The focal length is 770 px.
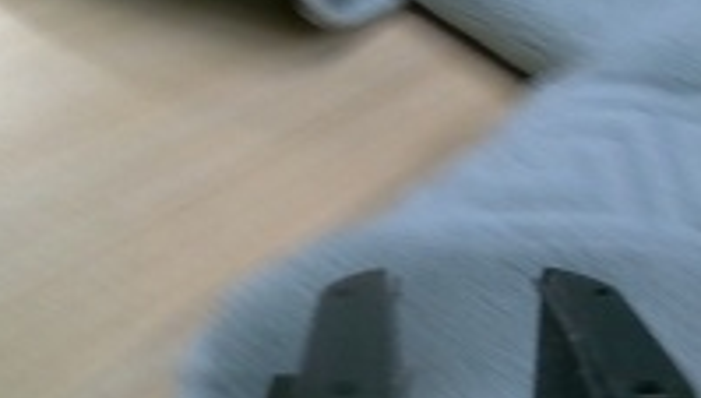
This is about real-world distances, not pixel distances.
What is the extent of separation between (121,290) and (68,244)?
0.01m

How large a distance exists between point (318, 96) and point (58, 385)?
10.2 centimetres

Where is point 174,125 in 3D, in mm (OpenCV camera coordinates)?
(-42, -17, 187)

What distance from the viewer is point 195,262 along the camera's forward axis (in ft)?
0.53

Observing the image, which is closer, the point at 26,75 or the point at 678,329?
the point at 678,329

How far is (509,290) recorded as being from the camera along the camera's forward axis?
13.9 cm

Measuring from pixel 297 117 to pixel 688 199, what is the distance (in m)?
0.10

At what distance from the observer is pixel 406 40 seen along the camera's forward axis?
23.3 cm

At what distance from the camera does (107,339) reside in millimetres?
145

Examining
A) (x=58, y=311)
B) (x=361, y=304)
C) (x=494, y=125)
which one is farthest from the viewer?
(x=494, y=125)

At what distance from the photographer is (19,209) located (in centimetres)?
16.0

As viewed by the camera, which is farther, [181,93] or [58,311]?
[181,93]

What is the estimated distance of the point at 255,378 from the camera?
0.379ft

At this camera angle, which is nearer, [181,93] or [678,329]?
[678,329]

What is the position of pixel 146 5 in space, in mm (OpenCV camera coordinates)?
(-55, -52, 215)

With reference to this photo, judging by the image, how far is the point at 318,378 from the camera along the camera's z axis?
0.261 feet

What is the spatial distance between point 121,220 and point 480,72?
118 millimetres

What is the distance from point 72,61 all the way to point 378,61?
81 mm

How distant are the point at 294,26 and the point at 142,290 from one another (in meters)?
0.10

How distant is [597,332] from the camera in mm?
87

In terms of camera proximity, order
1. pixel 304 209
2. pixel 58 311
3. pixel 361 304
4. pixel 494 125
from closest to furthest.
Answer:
pixel 361 304 < pixel 58 311 < pixel 304 209 < pixel 494 125

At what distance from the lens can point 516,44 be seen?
23.0cm

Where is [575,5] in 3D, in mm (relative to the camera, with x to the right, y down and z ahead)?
(69, -58, 236)
